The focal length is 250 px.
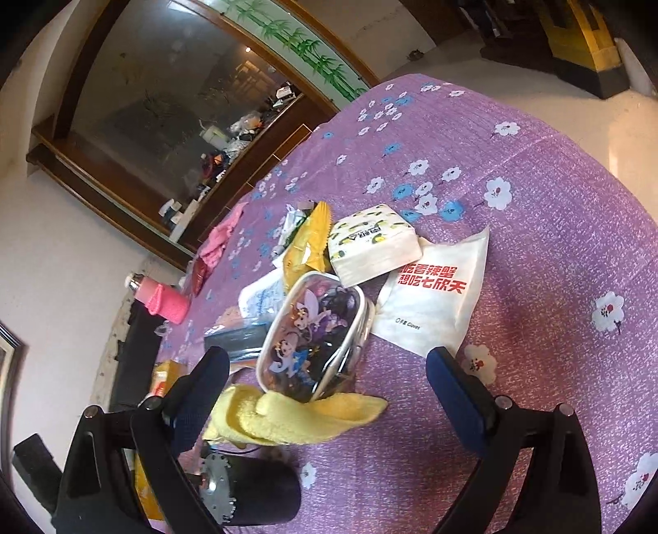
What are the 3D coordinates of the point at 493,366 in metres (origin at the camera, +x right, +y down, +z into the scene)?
(0.078, 0.042, 0.096)

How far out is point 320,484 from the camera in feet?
0.401

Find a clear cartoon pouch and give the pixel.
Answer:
(312, 336)

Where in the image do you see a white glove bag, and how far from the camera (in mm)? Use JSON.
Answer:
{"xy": [432, 296], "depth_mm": 132}

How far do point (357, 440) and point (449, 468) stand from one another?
0.059 m

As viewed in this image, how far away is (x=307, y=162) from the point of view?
476mm

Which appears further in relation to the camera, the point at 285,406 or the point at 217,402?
the point at 217,402

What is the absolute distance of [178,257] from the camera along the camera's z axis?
1671 millimetres

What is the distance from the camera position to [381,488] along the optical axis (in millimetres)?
98

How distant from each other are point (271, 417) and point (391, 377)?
0.242 ft

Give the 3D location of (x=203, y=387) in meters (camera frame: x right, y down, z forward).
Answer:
(-0.048, 0.042, 0.081)

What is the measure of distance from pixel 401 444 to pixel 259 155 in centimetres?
122.8

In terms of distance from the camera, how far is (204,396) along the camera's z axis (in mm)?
80

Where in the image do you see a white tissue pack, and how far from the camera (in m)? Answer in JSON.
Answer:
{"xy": [372, 242], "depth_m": 0.145}

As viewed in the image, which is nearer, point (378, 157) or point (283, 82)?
point (378, 157)

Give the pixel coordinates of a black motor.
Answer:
(246, 496)

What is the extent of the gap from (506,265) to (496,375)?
6.1 cm

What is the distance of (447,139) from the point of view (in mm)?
203

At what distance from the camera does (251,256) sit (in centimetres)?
41.7

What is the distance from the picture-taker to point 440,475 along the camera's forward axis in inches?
3.31

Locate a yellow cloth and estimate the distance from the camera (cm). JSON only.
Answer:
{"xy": [296, 418], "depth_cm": 12.1}

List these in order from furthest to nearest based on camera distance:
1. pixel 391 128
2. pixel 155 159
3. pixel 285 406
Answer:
pixel 155 159, pixel 391 128, pixel 285 406
